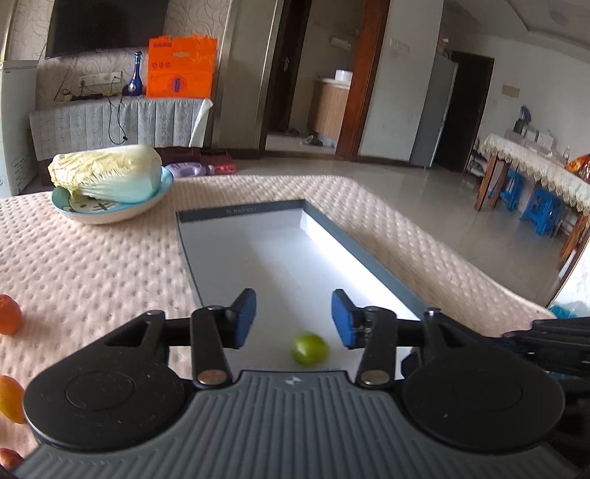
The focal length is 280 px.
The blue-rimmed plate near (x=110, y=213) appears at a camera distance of 29.5 centimetres.
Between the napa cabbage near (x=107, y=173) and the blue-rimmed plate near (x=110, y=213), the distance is 6.5 centimetres.
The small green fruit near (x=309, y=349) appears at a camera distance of 19.0 centimetres.
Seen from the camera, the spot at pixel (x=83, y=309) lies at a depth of 19.3 centimetres.
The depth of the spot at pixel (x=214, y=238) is 31.9 centimetres.
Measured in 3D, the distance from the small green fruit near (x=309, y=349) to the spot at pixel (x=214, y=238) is 18.4 centimetres.
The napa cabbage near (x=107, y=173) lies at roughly 31.2 centimetres from the camera.
